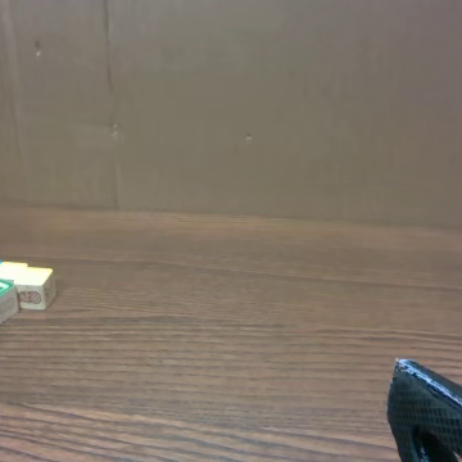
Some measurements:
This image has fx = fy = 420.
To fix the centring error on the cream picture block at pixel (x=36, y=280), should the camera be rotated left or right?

left

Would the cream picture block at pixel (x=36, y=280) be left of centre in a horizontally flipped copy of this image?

no

